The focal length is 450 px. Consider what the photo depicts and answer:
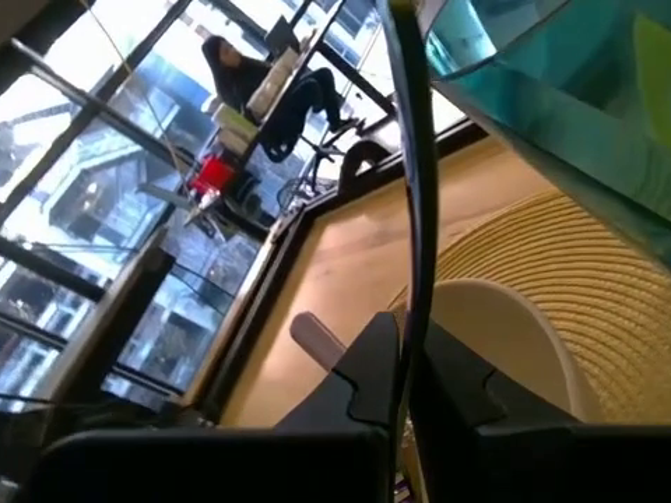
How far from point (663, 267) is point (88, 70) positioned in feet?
12.848

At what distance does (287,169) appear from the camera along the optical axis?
3.475 metres

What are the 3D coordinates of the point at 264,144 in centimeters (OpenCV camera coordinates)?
(-47.9, -73.5, 315.5)

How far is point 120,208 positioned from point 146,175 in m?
0.312

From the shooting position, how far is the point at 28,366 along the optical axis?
308.1 centimetres

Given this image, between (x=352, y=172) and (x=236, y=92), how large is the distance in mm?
2596

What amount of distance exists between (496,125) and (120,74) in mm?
3901

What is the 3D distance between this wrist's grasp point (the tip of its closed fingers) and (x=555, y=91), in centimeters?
7.2

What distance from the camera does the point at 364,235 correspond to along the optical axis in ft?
1.685

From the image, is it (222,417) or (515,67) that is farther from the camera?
(222,417)

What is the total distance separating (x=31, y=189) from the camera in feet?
10.182

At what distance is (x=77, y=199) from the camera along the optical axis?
10.615 feet

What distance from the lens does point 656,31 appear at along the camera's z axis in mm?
100

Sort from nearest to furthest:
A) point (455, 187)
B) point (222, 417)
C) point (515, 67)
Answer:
1. point (515, 67)
2. point (455, 187)
3. point (222, 417)

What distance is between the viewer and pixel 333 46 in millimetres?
3325

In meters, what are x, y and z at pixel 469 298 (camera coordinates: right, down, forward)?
(0.060, 0.021, 0.201)

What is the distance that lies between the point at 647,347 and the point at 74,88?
384.6 centimetres

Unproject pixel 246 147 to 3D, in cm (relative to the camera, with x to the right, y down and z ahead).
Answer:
(-44.5, -52.8, 233.0)

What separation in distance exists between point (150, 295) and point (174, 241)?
2661mm

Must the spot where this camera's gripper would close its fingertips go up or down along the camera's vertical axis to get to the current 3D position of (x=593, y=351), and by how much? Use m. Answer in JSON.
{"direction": "down", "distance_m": 0.031}

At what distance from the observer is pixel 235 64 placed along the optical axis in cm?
306.3

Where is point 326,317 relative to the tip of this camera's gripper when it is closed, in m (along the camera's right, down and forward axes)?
(-0.026, 0.051, 0.366)

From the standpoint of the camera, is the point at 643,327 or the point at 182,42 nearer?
the point at 643,327

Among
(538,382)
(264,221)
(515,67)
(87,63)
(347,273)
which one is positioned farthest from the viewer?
(87,63)

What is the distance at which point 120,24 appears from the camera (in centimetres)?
348.7

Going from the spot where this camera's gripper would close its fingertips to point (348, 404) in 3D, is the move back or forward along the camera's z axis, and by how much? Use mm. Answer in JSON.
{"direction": "back", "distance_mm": 45}

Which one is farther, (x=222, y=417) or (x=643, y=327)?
(x=222, y=417)
